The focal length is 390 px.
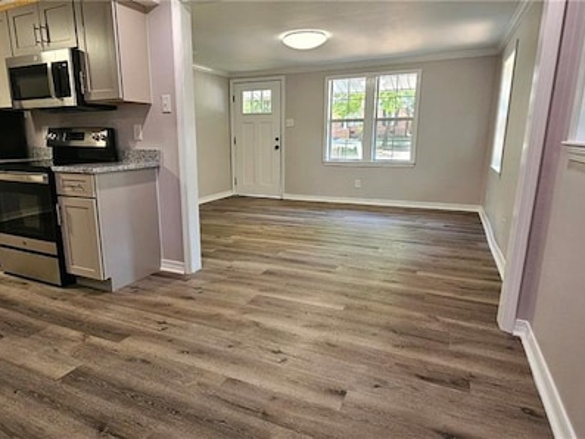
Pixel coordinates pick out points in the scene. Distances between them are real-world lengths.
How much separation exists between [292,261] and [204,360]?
1.62 m

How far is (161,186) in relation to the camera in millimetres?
2953

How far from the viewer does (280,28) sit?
3.93 m

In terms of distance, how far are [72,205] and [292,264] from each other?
177 cm

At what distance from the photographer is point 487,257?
3637mm

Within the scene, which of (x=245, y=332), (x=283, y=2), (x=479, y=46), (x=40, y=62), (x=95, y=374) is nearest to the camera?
(x=95, y=374)

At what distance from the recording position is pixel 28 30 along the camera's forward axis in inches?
108

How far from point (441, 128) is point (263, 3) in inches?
135

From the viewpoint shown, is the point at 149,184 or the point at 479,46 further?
the point at 479,46

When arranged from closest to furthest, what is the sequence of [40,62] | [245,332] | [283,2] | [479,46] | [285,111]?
[245,332], [40,62], [283,2], [479,46], [285,111]

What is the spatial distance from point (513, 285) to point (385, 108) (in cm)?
423

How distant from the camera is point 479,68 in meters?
5.29

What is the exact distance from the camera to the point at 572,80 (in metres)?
1.85

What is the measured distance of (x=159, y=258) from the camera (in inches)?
121

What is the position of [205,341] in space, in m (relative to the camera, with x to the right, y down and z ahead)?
(-0.48, 0.66, 2.08)

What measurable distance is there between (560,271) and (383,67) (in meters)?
4.64

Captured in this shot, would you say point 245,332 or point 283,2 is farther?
point 283,2

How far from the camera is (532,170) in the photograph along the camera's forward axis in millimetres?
2032

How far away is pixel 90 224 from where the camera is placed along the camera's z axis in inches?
99.2

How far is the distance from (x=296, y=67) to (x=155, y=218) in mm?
4052

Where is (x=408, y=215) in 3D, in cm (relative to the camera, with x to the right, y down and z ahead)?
(155, -5, 540)

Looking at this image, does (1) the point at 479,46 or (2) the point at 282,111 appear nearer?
(1) the point at 479,46

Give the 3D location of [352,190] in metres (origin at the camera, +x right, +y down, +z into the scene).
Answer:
(0.95, -0.46, 6.34)
